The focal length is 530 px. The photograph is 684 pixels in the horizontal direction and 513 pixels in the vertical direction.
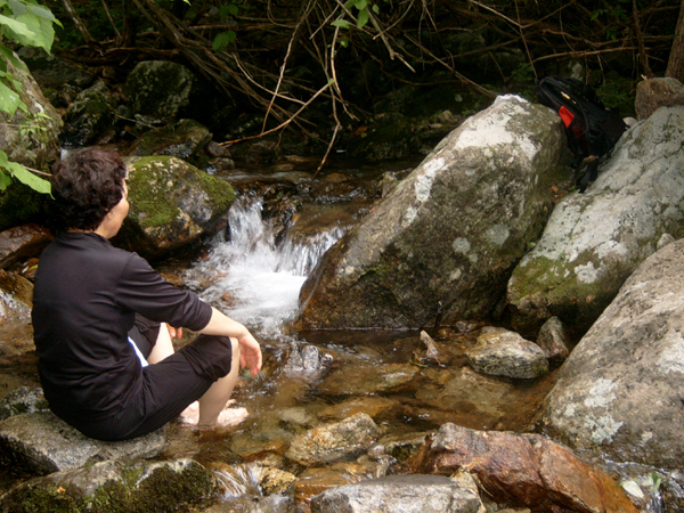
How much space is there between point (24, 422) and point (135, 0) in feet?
20.2

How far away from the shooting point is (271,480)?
2730 mm

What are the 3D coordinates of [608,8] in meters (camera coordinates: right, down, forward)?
(3.71, -3.45, 7.39)

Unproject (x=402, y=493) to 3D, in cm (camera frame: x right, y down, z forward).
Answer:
(25, 99, 221)

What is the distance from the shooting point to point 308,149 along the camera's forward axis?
898 cm

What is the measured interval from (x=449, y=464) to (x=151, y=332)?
6.21ft

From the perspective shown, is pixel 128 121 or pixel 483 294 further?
pixel 128 121

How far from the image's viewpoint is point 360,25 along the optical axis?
446 cm

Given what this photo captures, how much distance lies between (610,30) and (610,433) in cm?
674

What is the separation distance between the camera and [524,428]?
3168mm

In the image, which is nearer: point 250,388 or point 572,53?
point 250,388

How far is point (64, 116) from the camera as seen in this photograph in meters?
8.05

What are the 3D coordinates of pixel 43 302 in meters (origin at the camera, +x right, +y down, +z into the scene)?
(-1.26, 0.20, 2.24)

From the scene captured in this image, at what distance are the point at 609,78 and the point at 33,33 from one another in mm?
8458

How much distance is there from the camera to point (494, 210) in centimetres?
460

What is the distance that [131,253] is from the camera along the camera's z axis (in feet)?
7.72

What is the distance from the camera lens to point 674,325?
3008mm

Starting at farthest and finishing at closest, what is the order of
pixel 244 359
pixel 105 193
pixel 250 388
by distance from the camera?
pixel 250 388, pixel 244 359, pixel 105 193

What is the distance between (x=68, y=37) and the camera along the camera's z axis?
10016mm

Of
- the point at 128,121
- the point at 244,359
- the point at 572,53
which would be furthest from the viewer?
the point at 128,121

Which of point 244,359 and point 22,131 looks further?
point 22,131

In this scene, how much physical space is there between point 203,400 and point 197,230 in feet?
10.2

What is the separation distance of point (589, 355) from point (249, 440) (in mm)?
2157
